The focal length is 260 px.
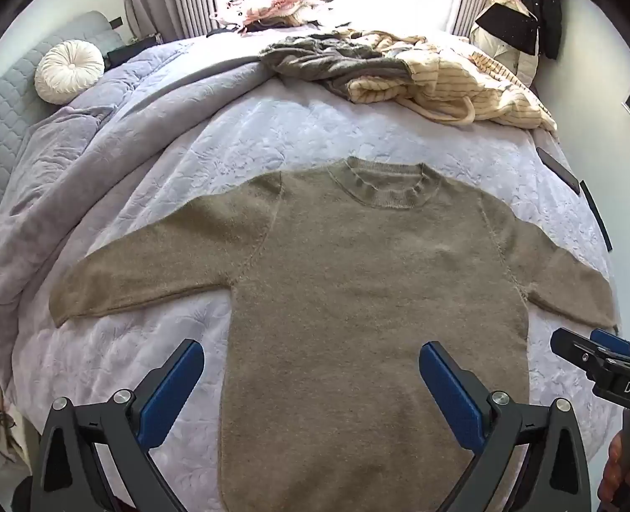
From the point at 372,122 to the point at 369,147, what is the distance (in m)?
0.076

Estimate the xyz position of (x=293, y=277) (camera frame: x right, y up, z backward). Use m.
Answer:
(-0.027, -0.027, -0.323)

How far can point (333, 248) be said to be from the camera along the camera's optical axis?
340 millimetres

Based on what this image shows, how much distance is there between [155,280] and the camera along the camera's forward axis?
0.322 m

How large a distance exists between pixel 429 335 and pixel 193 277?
0.315 m

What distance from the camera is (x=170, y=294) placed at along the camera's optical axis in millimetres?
314

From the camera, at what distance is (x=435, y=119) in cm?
46.1

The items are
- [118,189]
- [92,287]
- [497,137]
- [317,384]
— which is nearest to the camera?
[317,384]

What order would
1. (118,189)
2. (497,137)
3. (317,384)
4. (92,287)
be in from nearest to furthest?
(317,384) < (92,287) < (118,189) < (497,137)

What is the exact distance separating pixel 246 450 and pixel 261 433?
2.9cm

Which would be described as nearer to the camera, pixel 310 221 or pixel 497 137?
pixel 310 221

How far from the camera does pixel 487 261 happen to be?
0.324 meters

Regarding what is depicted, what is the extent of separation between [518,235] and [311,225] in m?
0.352

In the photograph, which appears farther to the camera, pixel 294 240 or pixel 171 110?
pixel 171 110

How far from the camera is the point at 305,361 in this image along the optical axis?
27.5 centimetres

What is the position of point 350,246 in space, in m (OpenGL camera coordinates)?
(0.047, 0.013, -0.341)

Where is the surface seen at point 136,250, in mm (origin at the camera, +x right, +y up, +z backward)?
(-283, 12, -341)

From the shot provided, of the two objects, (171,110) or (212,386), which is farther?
(171,110)

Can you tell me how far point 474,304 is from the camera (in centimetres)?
29.7

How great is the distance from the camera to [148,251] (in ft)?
1.122

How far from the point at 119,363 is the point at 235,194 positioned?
31.1cm

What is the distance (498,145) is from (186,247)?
0.660 m

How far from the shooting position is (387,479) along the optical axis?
0.650 feet
